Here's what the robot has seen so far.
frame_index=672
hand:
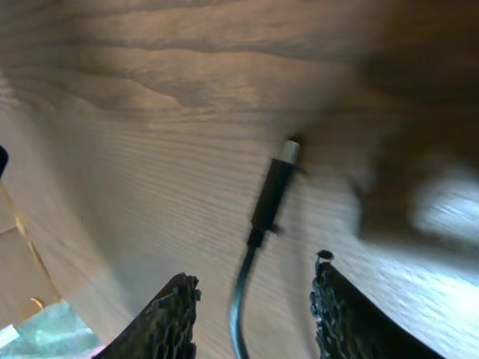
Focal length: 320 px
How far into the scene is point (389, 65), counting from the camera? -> 7.6 centimeters.
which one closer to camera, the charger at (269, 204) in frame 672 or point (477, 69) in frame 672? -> Point (477, 69) in frame 672.
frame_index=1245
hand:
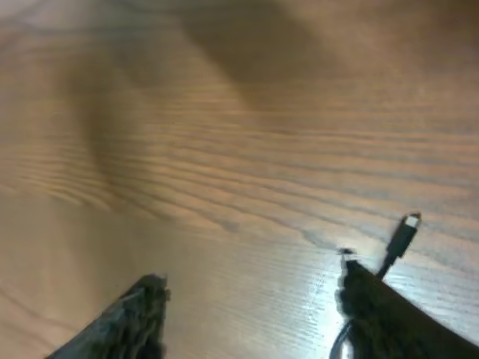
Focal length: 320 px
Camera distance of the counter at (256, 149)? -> 28.0 centimeters.
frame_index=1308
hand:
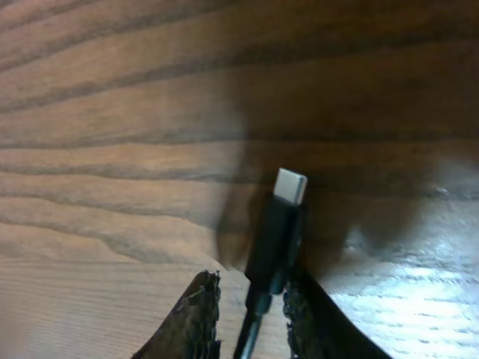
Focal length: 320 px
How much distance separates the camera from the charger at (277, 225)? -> 7.7 centimeters.
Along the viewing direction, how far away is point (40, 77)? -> 9.4 centimeters.
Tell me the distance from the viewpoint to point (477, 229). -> 7.0 centimeters.
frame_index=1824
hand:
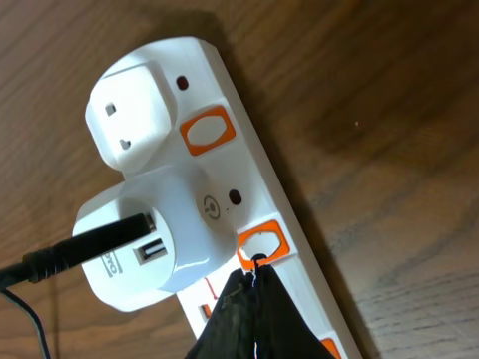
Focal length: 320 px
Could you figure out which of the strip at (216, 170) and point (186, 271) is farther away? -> The strip at (216, 170).
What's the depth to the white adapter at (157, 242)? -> 12.2 centimeters.
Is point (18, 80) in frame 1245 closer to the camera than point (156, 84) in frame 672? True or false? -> False.
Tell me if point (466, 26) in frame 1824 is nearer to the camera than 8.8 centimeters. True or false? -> False.
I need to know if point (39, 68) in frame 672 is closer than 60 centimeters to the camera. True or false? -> True.
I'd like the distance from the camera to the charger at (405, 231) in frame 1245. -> 22.1 centimeters.
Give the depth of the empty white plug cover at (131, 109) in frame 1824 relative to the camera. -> 15.2 centimeters.
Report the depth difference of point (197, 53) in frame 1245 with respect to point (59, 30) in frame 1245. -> -11.5 centimeters.
